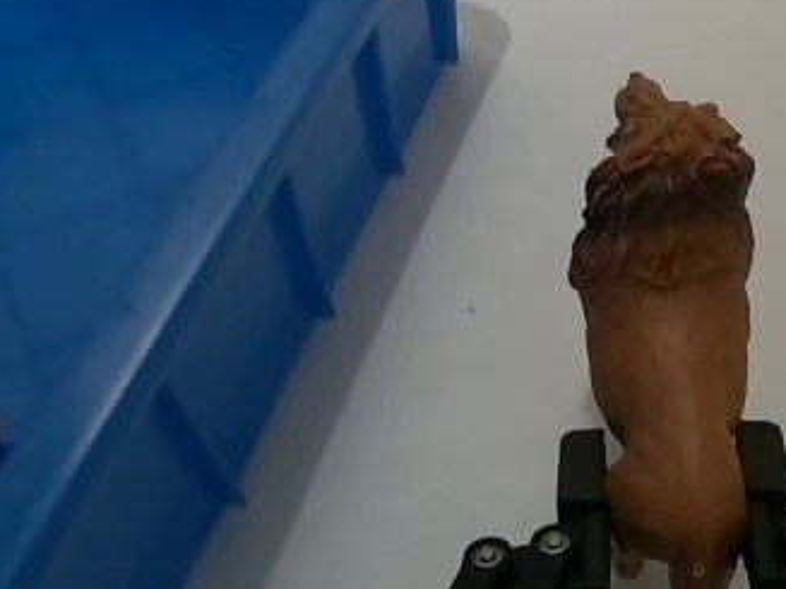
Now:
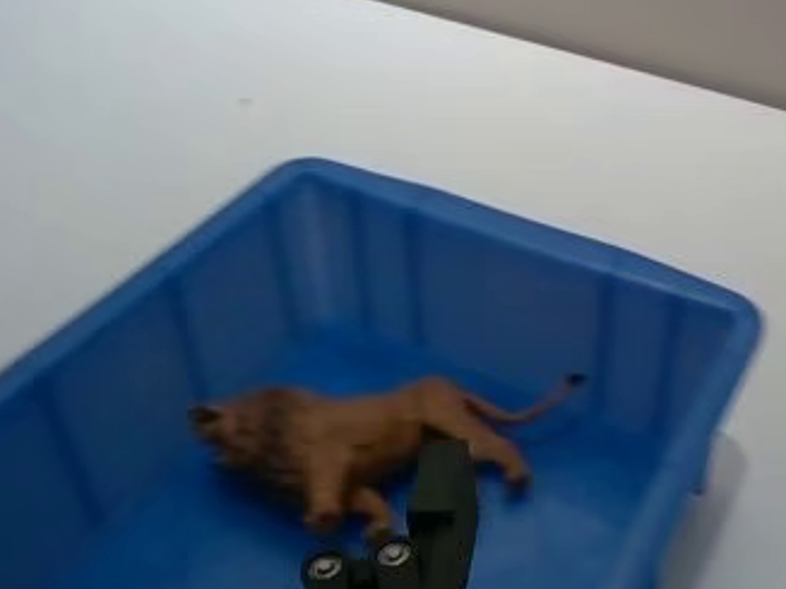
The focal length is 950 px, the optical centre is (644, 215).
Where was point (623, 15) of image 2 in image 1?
out of view
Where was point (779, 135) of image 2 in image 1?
out of view
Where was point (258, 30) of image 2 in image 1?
out of view
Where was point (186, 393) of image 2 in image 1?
out of view
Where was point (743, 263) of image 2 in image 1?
out of view
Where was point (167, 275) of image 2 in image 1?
out of view
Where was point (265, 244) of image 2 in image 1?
out of view
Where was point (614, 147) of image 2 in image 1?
out of view
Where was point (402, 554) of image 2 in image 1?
on the gripper
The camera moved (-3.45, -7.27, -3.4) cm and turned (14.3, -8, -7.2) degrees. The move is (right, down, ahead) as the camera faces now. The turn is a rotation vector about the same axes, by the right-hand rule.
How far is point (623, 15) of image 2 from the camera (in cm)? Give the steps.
Same point in image 1: out of view, so can't triangulate
Depth by eye: about 56.3 cm
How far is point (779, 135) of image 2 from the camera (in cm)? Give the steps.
Same point in image 1: out of view, so can't triangulate
Depth by eye: about 51.9 cm
